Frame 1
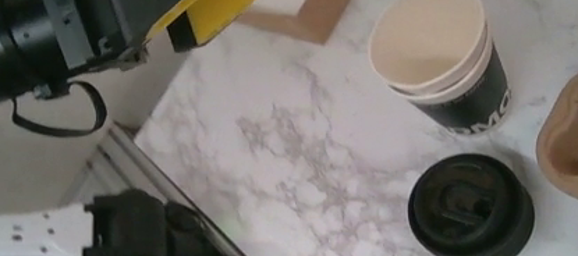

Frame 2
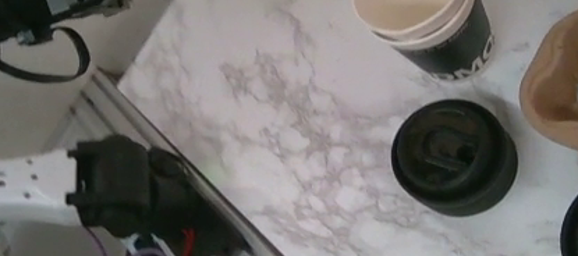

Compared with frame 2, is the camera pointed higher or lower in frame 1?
higher
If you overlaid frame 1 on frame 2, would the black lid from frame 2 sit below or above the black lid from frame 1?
above
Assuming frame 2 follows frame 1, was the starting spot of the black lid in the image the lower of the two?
yes
